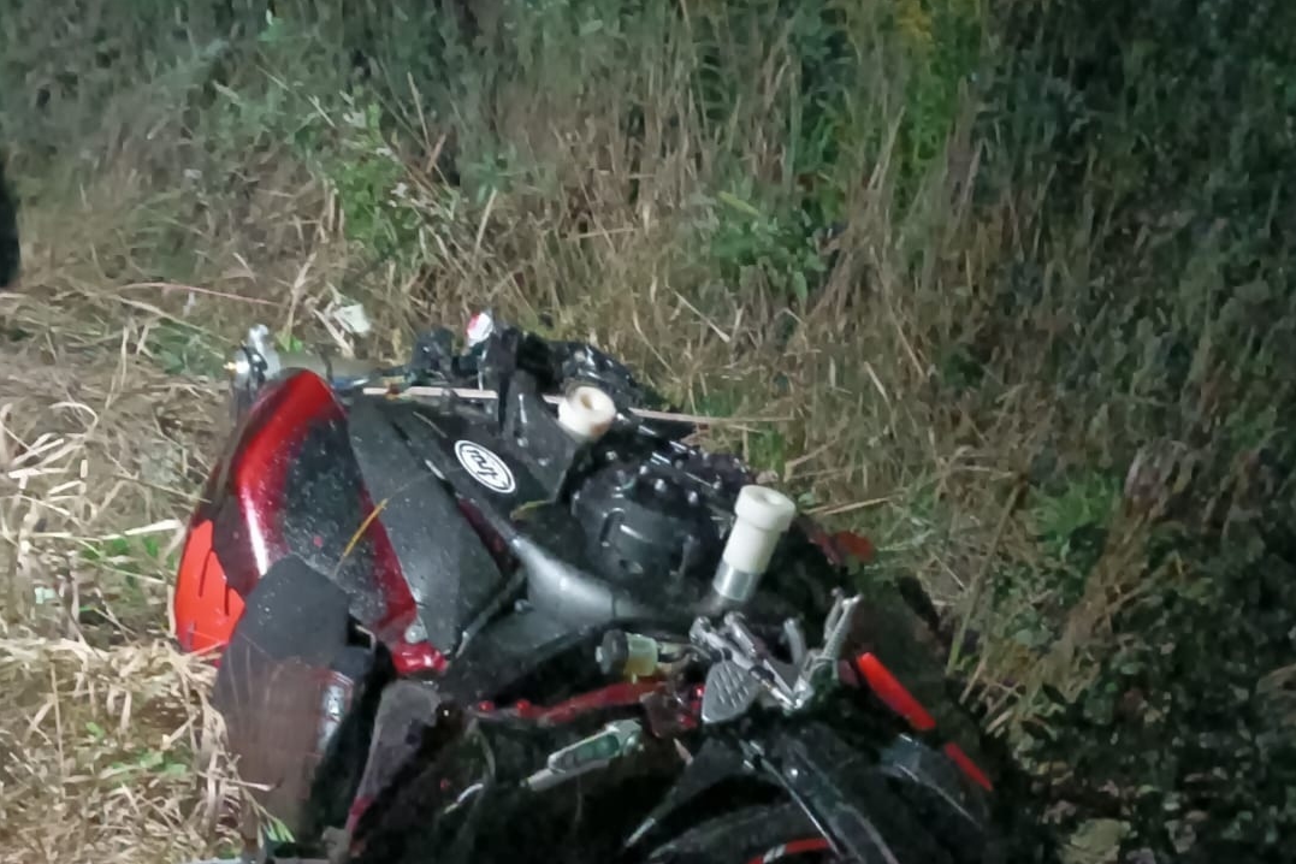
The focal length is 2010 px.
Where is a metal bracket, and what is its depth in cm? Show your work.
Pixel: (764, 669)
Opposite edges: (704, 681), (847, 640)
Size in the image = √((847 − 704)² + (681 − 640)²) = 149 px
True size ≈ 18.8 cm
Depth = focal length × true size ÷ size in the image = 2010 × 18.8 ÷ 149 = 253.6 cm
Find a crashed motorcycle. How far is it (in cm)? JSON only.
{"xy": [578, 685], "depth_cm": 264.0}
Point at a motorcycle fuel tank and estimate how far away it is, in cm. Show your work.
Pixel: (331, 526)
Opposite edges: (208, 480), (498, 585)
Size in the image = √((498 − 208)² + (585 − 480)²) = 308 px
True size ≈ 45.5 cm
Depth = focal length × true size ÷ size in the image = 2010 × 45.5 ÷ 308 = 296.9 cm
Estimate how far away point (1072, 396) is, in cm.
325.5
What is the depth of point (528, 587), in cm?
280.8
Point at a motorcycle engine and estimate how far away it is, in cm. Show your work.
Pixel: (660, 515)
Opposite edges: (585, 537), (746, 480)
Size in the image = √((746 − 585)² + (537 − 480)²) = 171 px
True size ≈ 24.1 cm
Depth = focal length × true size ÷ size in the image = 2010 × 24.1 ÷ 171 = 283.3 cm
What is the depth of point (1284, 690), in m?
2.663
